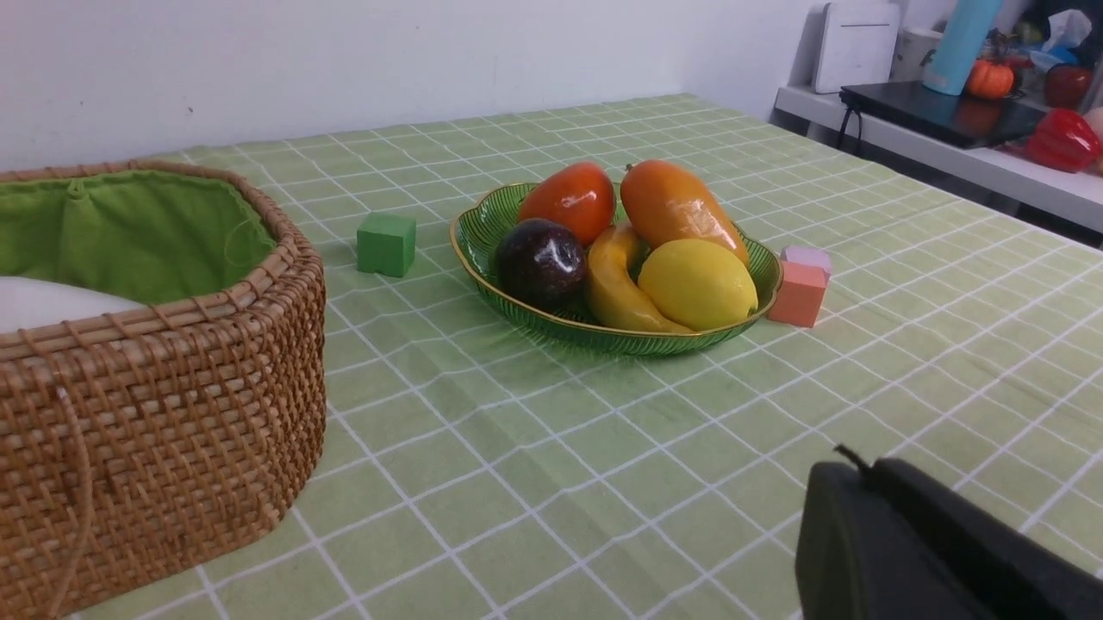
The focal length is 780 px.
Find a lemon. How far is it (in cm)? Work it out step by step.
Pixel: (694, 282)
Opposite edges: (663, 243), (733, 324)
Size in the image = √((733 − 663)² + (324 − 243)²) = 107 px
True size ≈ 7.5 cm
Distance from the camera = focal length × true size / size in the image = 780 × 7.5 / 107 = 54.7 cm
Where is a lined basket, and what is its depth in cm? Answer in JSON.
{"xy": [162, 397], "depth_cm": 29.3}
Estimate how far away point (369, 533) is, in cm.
37.0
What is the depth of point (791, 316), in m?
0.594
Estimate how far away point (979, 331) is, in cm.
63.1
